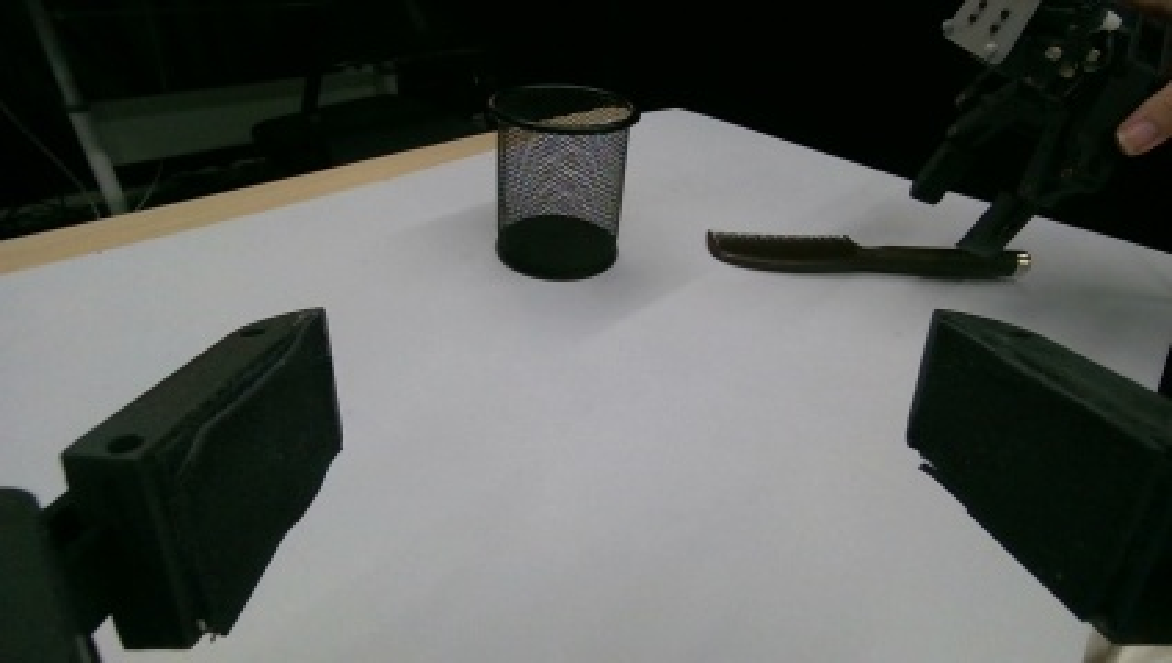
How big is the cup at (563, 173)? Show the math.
True span ≈ 12.6 cm
Edges: (563, 87), (563, 280)
Span in the image = 280 - 87 = 193 px
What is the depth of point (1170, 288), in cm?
43.6
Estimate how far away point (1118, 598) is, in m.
0.065
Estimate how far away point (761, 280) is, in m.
0.401
